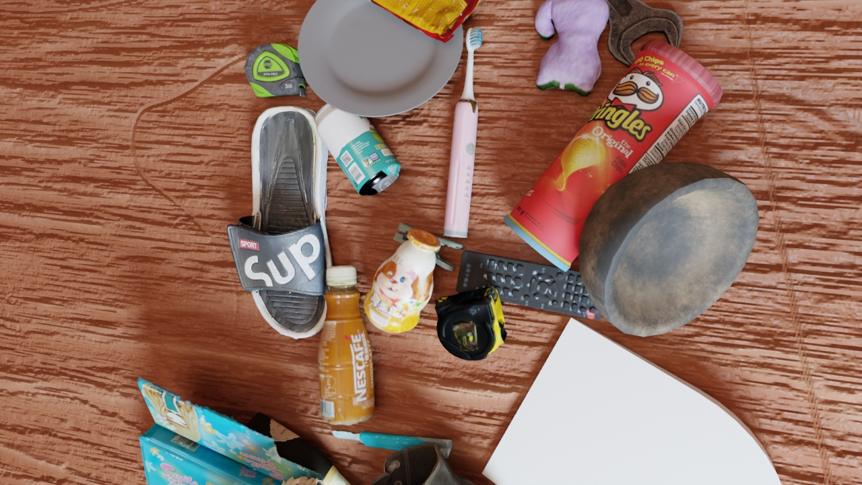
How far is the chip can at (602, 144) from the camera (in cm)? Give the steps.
Edge pixels: (694, 59), (528, 244)
Actual size parallel to the image plane ≈ 23.7 cm
Apparent size = √((694 − 528)² + (244 − 59)²) = 249 px
Focal length ≈ 620 px
Distance from the camera = focal length × actual size ÷ apparent size = 620 × 23.7 ÷ 249 = 59.0 cm
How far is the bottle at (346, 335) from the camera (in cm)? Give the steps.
Edge pixels: (341, 265), (348, 425)
Actual size parallel to the image plane ≈ 17.4 cm
Apparent size = √((348 − 341)² + (425 − 265)²) = 160 px
Distance from the camera = focal length × actual size ÷ apparent size = 620 × 17.4 ÷ 160 = 67.4 cm
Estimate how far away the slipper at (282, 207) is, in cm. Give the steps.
Edge pixels: (277, 106), (288, 337)
Actual size parallel to the image plane ≈ 25.8 cm
Apparent size = √((288 − 277)² + (337 − 106)²) = 231 px
Distance from the camera = focal length × actual size ÷ apparent size = 620 × 25.8 ÷ 231 = 69.2 cm
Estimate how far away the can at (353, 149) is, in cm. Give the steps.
Edge pixels: (325, 104), (385, 189)
Actual size parallel to the image plane ≈ 11.2 cm
Apparent size = √((385 − 325)² + (189 − 104)²) = 104 px
Distance from the camera = focal length × actual size ÷ apparent size = 620 × 11.2 ÷ 104 = 66.8 cm
